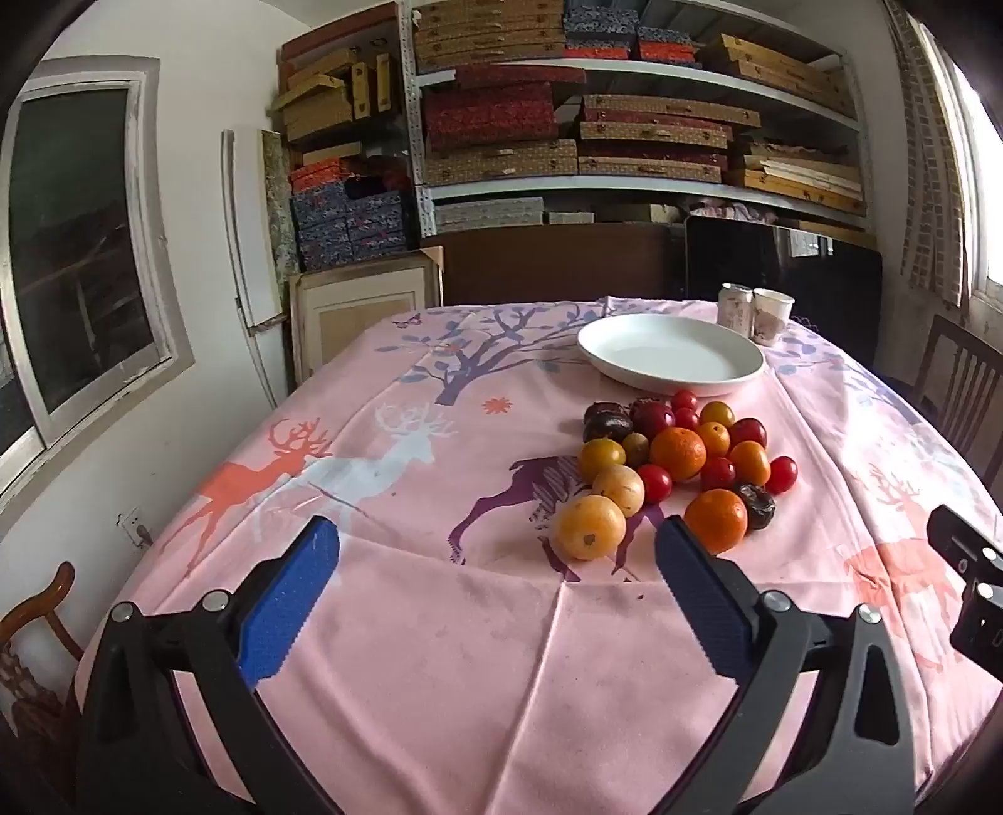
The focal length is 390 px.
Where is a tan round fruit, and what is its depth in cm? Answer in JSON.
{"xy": [590, 527], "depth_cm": 22.1}
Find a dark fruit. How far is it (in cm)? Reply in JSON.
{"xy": [760, 504], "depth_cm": 22.2}
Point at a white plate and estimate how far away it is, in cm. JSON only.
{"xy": [649, 352], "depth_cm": 51.0}
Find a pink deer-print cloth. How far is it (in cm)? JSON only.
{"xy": [461, 669], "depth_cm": 17.3}
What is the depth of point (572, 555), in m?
0.230
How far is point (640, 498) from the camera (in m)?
0.245
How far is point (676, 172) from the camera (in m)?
1.053
